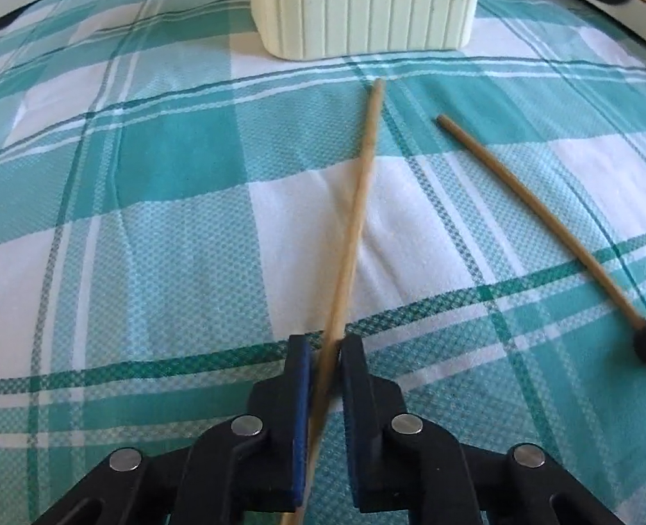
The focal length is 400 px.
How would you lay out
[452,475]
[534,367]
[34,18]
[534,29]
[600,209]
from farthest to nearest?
[34,18]
[534,29]
[600,209]
[534,367]
[452,475]

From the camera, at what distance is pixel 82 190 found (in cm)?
17.3

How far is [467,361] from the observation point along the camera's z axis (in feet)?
0.405

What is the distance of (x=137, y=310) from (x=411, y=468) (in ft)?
0.365

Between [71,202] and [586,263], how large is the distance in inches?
9.65

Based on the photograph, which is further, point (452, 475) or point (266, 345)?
point (266, 345)

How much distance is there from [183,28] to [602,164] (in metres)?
0.332

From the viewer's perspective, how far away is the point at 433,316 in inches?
5.24

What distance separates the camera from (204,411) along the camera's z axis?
0.116m

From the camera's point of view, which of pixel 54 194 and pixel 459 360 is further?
pixel 54 194

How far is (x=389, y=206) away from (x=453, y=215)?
28mm

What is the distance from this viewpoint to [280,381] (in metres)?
0.098

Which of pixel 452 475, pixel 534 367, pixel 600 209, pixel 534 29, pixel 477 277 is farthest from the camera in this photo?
pixel 534 29

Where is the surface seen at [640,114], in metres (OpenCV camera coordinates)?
(0.257, -0.116, 0.226)

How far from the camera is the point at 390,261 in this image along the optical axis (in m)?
0.146

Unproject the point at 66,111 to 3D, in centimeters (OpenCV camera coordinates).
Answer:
(-17.7, -10.2, 21.8)

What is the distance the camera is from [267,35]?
23.7cm

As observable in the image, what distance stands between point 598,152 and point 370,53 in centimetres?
16.6

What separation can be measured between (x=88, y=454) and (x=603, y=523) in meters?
0.142

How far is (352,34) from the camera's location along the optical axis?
229mm

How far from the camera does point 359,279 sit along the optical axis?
143 mm

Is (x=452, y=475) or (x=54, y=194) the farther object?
(x=54, y=194)

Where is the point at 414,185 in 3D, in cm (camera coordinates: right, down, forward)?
(4.1, -3.4, 17.1)
